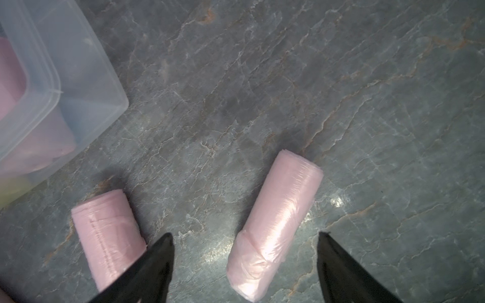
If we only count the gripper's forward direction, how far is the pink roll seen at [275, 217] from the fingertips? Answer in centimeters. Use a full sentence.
The approach depth from the fingertips to the pink roll seen at [275, 217] is about 5.3 centimeters.
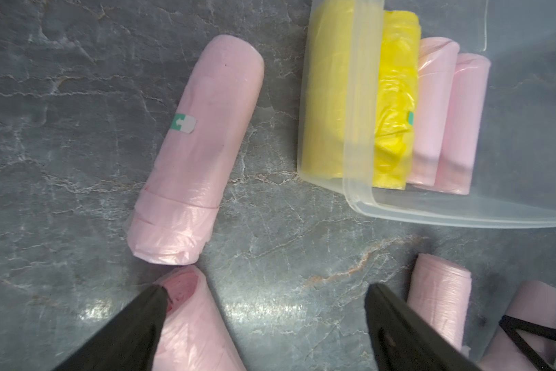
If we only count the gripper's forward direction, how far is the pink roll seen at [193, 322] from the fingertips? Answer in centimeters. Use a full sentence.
The approach depth from the fingertips to the pink roll seen at [193, 322] is about 2.7 centimeters.
